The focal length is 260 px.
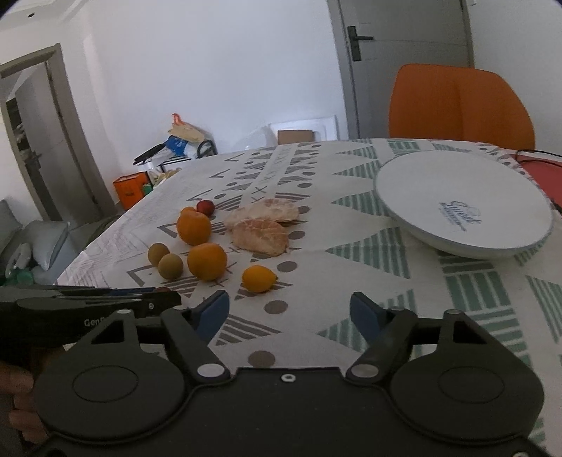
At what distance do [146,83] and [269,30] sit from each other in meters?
1.116

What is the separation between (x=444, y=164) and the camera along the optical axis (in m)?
0.291

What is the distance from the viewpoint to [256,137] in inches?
64.22

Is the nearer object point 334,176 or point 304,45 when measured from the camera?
point 334,176

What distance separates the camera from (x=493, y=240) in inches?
7.72

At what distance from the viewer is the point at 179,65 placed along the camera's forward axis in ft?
5.104

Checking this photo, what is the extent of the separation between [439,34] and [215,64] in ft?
4.918

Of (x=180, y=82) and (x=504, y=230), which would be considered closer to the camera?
(x=504, y=230)

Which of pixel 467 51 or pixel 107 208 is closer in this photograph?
pixel 467 51

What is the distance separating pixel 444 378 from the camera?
0.156 feet

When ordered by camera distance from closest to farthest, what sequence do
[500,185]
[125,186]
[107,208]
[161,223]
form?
[500,185]
[161,223]
[125,186]
[107,208]

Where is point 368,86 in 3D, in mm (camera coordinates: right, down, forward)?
(494, -903, 1385)

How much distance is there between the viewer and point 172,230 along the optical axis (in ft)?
1.082

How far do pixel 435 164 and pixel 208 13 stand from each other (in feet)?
6.202

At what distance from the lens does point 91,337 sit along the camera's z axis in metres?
0.061

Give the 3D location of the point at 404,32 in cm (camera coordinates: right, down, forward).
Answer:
(69.1, -119.1, 110.8)

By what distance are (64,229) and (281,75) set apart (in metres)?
1.674

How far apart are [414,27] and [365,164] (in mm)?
1456

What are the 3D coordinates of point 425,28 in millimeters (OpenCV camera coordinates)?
(815, -1220, 1046)

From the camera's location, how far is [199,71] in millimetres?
1566

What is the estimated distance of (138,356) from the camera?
0.056 meters

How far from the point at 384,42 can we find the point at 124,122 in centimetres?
223.2

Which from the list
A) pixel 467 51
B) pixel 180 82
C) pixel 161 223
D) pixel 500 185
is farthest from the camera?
pixel 180 82
